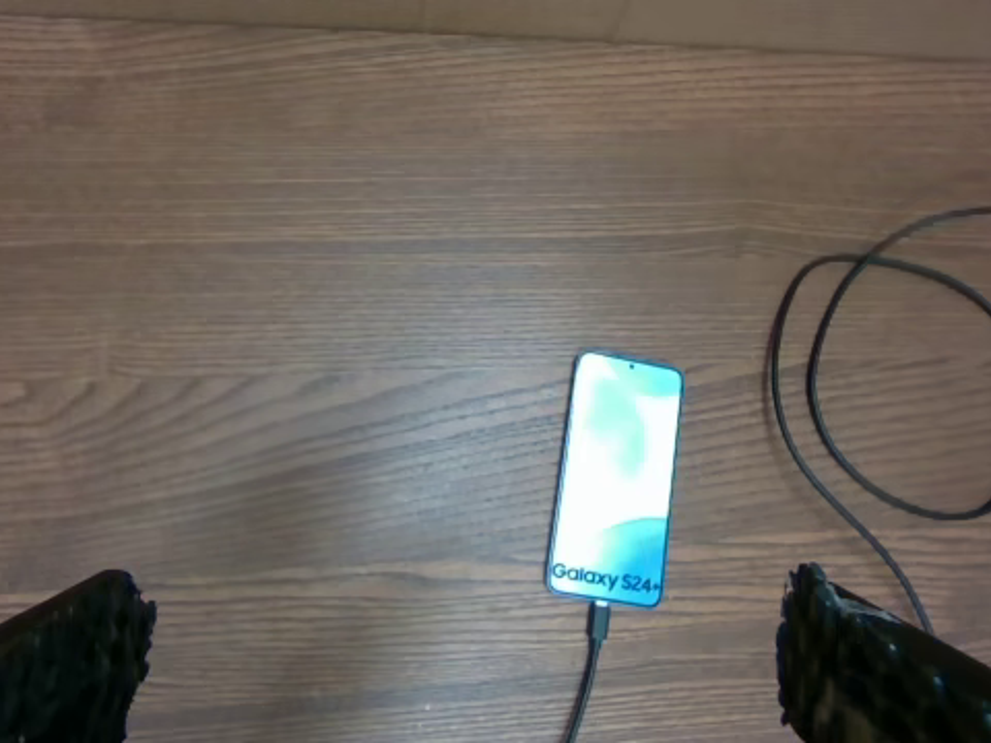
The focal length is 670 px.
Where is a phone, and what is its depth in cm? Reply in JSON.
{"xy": [624, 411], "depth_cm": 44.6}
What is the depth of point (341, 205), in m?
0.46
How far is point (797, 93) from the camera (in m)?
0.53
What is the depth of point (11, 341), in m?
0.41
